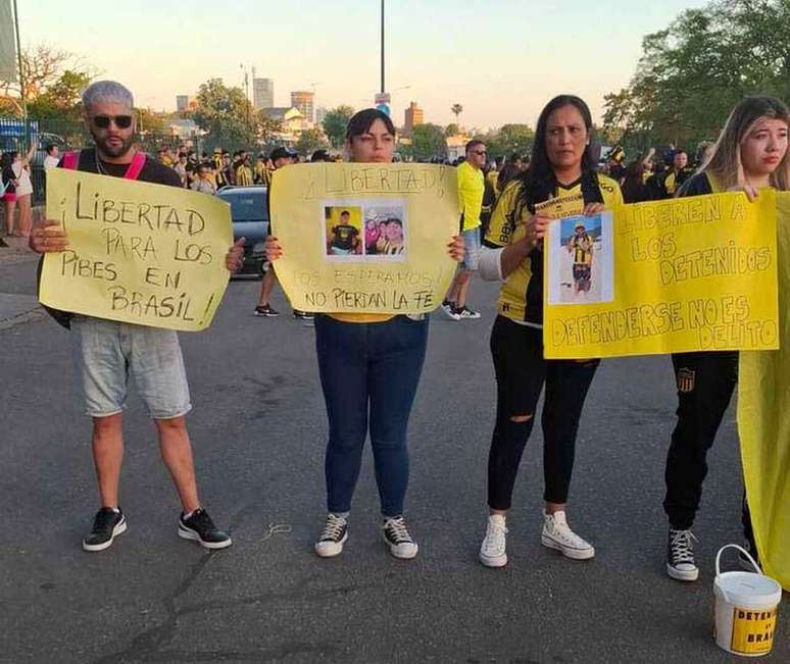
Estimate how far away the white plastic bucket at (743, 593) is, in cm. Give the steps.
Endpoints: (740, 545), (733, 654)
Real size ≈ 37.9 cm
Size in pixels = √((740 − 733)² + (654 − 545)²) = 109 px
Focal length ≈ 840 px
Depth = focal length × real size ÷ size in pixels = 840 × 37.9 ÷ 109 = 292.1 cm
